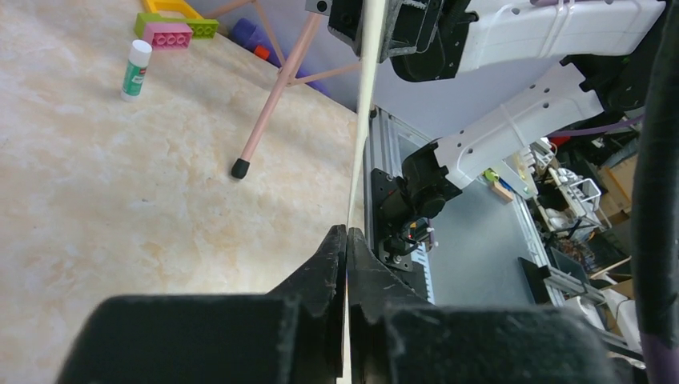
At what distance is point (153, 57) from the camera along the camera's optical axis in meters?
0.495

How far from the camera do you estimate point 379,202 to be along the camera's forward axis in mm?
605

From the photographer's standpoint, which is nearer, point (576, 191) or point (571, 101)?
point (571, 101)

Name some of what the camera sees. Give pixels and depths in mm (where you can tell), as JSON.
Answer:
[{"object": "glue stick", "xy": [137, 71], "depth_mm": 401}, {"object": "sheet", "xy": [363, 120]}]

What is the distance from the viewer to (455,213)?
2.470 ft

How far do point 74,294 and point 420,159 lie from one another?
433 mm

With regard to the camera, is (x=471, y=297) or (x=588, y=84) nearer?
(x=588, y=84)

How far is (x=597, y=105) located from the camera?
380 millimetres

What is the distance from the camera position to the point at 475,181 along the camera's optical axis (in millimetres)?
903

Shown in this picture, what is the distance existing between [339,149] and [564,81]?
14.26 inches

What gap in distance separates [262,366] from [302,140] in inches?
22.57

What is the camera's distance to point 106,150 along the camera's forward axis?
1.249 feet

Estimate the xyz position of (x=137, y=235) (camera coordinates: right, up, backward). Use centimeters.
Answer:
(-21.3, -4.5, -35.1)

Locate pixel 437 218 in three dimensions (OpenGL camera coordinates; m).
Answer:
(0.187, -0.052, -0.701)

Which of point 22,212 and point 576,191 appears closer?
point 22,212

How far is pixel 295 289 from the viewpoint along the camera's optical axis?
0.080m

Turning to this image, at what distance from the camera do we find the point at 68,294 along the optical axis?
0.294m

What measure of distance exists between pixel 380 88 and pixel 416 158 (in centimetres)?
31.8
